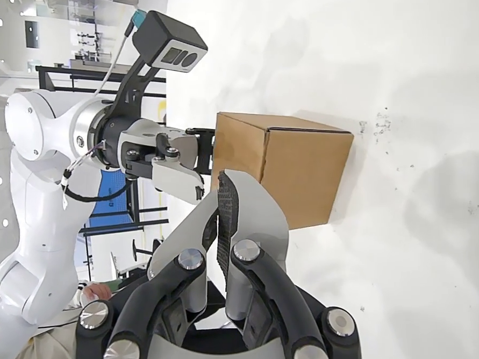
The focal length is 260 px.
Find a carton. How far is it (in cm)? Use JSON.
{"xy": [292, 171], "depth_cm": 18.7}
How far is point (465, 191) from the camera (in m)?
0.132
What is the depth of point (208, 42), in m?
0.427
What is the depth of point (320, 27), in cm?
21.5
